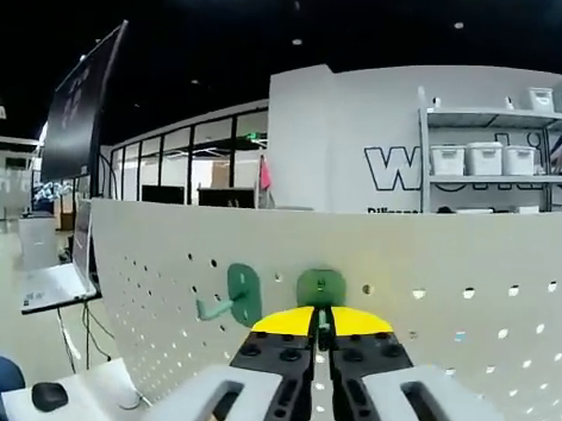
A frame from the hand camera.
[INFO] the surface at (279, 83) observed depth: 2.75 m
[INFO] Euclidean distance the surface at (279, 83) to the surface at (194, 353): 3.03 m
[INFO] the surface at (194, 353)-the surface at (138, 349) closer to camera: the surface at (194, 353)
